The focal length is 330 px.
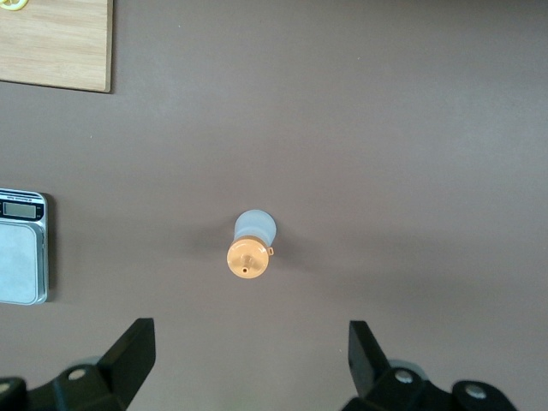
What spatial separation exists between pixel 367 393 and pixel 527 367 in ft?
2.340

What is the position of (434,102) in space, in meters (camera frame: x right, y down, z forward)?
(0.256, -0.169, 0.532)

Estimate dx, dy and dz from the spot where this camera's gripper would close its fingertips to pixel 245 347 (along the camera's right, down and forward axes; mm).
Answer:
(-47, 203, 455)

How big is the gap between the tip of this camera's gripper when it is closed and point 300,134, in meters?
0.425

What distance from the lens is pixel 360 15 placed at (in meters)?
0.511

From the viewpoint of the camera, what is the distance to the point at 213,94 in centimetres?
53.7

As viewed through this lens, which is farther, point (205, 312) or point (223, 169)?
point (205, 312)

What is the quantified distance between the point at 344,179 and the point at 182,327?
0.400m

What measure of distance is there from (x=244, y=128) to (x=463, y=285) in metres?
0.474

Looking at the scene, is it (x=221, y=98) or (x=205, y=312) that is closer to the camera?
(x=221, y=98)

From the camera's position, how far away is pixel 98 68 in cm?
51.7

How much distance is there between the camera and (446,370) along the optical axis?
61.9cm

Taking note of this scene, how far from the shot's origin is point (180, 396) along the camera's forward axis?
64.2 centimetres

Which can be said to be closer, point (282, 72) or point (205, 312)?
point (282, 72)

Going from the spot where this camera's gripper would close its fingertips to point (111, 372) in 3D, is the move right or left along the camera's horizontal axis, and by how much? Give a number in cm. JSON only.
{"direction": "left", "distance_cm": 4.6}

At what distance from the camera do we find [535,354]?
609 mm

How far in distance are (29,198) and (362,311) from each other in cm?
61.1

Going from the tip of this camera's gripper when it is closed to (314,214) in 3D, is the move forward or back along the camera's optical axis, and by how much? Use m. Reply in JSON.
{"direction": "forward", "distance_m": 0.406}

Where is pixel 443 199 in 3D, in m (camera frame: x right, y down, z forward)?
(0.285, -0.012, 0.560)

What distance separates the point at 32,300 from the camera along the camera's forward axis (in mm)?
571

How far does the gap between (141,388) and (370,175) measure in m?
0.591

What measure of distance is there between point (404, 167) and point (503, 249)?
23.1 centimetres

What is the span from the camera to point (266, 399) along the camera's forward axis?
639 mm

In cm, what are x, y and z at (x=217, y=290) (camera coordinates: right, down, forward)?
(-10.5, 15.2, 60.0)

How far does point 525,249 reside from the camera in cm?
57.3
